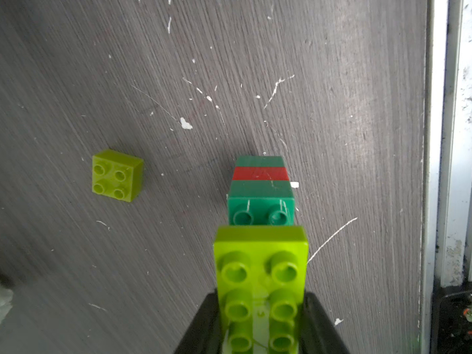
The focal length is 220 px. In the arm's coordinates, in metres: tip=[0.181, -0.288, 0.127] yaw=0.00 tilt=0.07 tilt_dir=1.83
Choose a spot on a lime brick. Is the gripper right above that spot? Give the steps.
Lime brick: at (260, 253)
Where the gripper would land: (256, 306)
Offset right in the picture ≈ 0.002 m
Offset up in the picture ≈ 0.039 m
Picture right, in the arm's axes = (cos(yaw), sin(yaw)) = (cos(0.00), sin(0.00)) = (1.000, 0.000)
Picture up, in the arm's axes = (-sin(yaw), cos(yaw)) = (0.000, 1.000)
Move = offset right × picture right + offset up × picture up = 0.002 × (1.000, 0.000) + 0.039 × (0.000, 1.000) = (0.002, 0.039) m
Target = tip + move = (0.181, -0.288) + (0.002, 0.039) = (0.183, -0.249) m
Length of the move = √(0.002² + 0.039²) = 0.039 m
Lined up (within 0.02 m)? 0.039 ≥ 0.02, so no
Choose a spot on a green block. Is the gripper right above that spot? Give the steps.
Green block: at (116, 173)
Where the gripper would land: (256, 306)
Offset right in the picture ≈ -0.114 m
Offset up in the picture ≈ 0.020 m
Picture right, in the arm's axes = (cos(yaw), sin(yaw)) = (cos(0.00), sin(0.00)) = (1.000, 0.000)
Picture up, in the arm's axes = (-sin(yaw), cos(yaw)) = (0.000, 1.000)
Move = offset right × picture right + offset up × picture up = -0.114 × (1.000, 0.000) + 0.020 × (0.000, 1.000) = (-0.114, 0.020) m
Target = tip + move = (0.181, -0.288) + (-0.114, 0.020) = (0.067, -0.268) m
Length of the move = √((-0.114)² + 0.020²) = 0.116 m
Lined up (within 0.02 m)? 0.116 ≥ 0.02, so no
